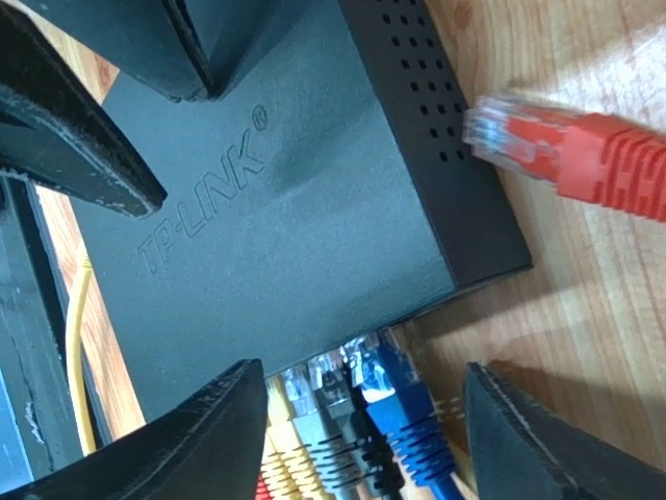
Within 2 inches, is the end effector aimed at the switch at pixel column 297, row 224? yep
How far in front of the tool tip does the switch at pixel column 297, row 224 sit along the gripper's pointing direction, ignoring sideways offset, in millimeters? 26 millimeters
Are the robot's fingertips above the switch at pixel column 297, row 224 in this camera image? nope
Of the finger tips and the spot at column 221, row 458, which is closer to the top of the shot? the finger tips
